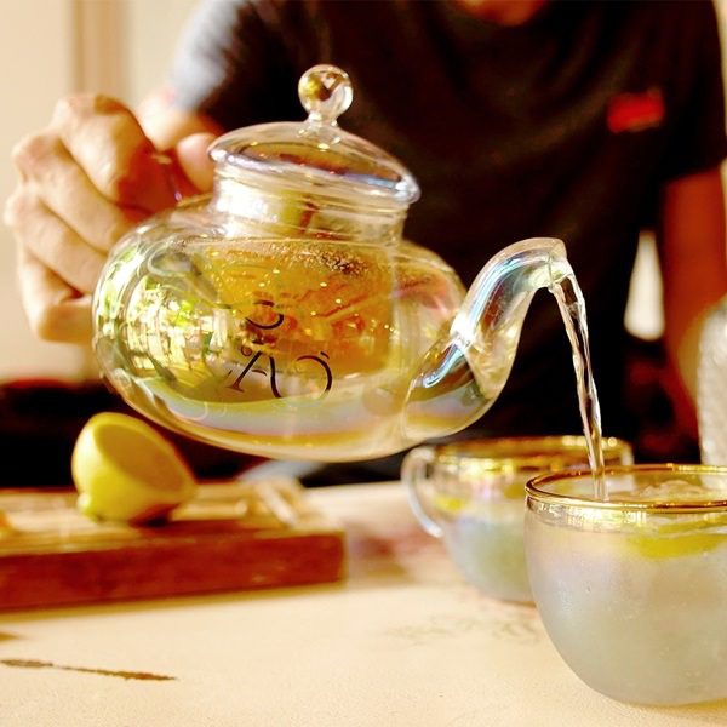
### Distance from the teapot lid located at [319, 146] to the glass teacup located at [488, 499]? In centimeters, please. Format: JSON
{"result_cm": 16.1}

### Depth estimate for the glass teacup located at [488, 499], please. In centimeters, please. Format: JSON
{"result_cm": 60.6}

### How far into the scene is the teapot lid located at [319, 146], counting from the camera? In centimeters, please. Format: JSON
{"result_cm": 55.2}

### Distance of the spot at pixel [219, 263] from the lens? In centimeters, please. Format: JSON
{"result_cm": 52.6}

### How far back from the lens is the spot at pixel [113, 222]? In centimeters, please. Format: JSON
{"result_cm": 62.8}

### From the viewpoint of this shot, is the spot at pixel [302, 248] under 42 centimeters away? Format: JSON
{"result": false}

